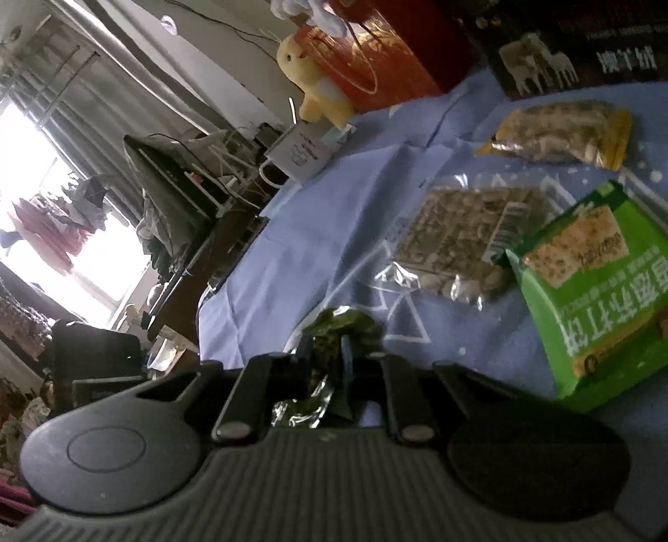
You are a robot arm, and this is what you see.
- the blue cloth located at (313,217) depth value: 36 centimetres
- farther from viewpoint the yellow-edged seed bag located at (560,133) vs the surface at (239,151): the surface at (239,151)
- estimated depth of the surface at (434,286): 15 centimetres
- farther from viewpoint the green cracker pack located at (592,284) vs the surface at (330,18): the surface at (330,18)
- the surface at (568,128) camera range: 11 centimetres
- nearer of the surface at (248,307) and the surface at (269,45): the surface at (248,307)
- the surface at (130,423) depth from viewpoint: 5 centimetres
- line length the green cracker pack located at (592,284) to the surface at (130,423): 13 centimetres
